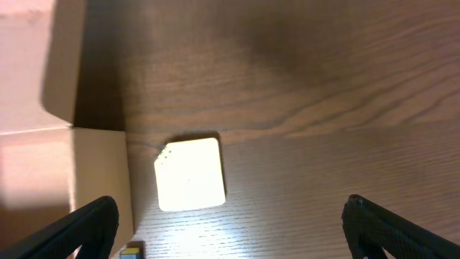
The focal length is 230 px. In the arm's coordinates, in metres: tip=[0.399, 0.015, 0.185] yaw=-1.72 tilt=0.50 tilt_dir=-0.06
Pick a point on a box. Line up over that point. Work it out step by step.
Box: at (82, 160)
Spot straight below the gripper: (236, 168)
Offset right in the picture ≈ -0.137 m
Offset up in the picture ≈ 0.013 m
Picture right, in the arm's axes = (cos(yaw), sin(yaw)) = (cos(-1.72), sin(-1.72)) = (-0.149, -0.989)
Picture up, in the arm's axes = (-sin(yaw), cos(yaw)) = (0.989, -0.149)
Move = offset right × picture right + offset up × picture up = -0.137 × (-0.149, -0.989) + 0.013 × (0.989, -0.149) = (0.033, 0.134) m
Goal = tip + move = (0.399, 0.015) + (0.033, 0.134) = (0.432, 0.149) m
Length of the move = √(0.033² + 0.134²) = 0.138 m
Lined up before the move (within 0.02 m)? 0.138 ≥ 0.02, so no
